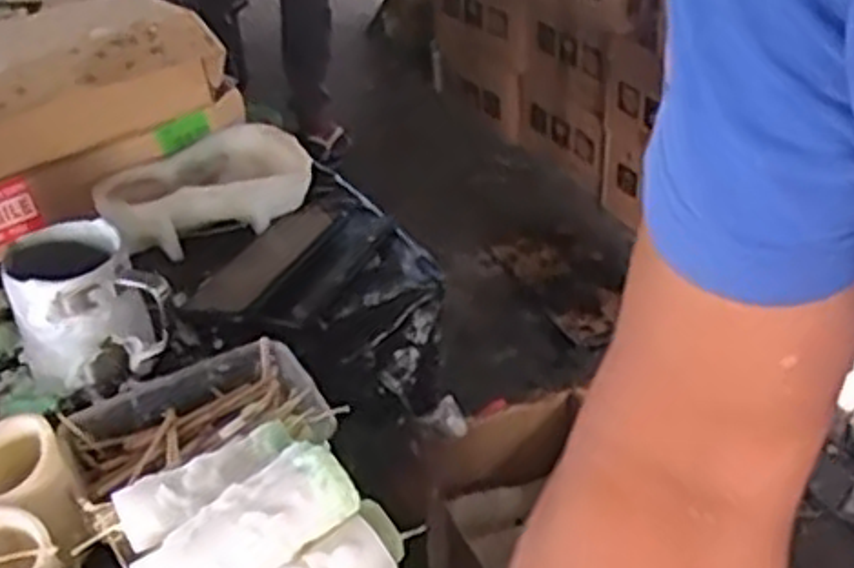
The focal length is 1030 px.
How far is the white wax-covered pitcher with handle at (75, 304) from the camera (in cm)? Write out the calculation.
Edges: (85, 219), (85, 389)
True size ≈ 12.2 cm
Size in the image = 389 - 219 = 170 px
Distance = focal length × true size / size in the image = 1030 × 12.2 / 170 = 73.9 cm
